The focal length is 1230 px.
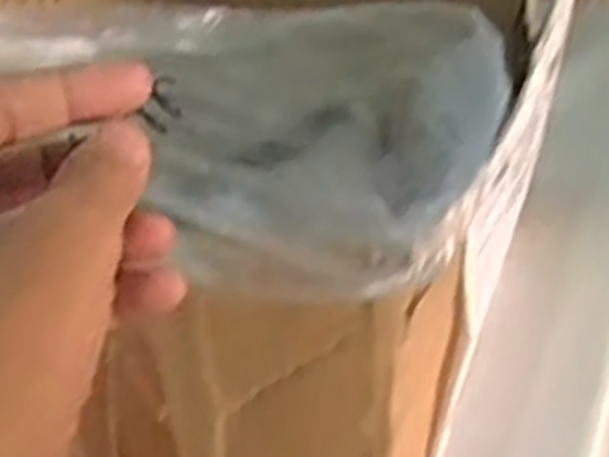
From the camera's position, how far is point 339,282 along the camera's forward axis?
0.422m

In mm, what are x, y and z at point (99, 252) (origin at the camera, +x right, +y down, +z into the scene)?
(-42, 5, 261)

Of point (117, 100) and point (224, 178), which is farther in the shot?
point (224, 178)

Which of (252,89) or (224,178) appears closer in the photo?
(224,178)

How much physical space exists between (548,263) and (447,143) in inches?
7.90

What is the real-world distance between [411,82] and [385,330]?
17.8cm

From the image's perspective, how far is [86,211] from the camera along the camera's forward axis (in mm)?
267

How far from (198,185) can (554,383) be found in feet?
0.921

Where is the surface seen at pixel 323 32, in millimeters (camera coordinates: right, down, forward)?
(9, -97, 607)

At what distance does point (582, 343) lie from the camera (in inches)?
26.34

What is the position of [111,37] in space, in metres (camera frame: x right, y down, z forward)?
(-0.089, -0.089, 0.584)

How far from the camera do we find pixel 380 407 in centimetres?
47.7

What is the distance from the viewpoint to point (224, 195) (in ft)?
1.462

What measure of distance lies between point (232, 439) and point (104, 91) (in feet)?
0.706

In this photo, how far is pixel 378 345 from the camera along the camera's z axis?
1.509 feet

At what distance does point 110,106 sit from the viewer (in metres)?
0.324

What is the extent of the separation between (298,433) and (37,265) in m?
0.260

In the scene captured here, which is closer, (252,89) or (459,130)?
(459,130)

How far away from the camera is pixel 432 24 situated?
1.910 ft

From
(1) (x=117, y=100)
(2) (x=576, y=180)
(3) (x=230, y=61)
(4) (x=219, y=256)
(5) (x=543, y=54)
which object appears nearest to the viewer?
(1) (x=117, y=100)

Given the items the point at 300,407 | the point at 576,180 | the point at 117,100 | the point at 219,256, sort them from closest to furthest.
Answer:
the point at 117,100 < the point at 219,256 < the point at 300,407 < the point at 576,180

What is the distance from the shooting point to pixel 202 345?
46.9 cm

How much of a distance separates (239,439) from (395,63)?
0.205 meters
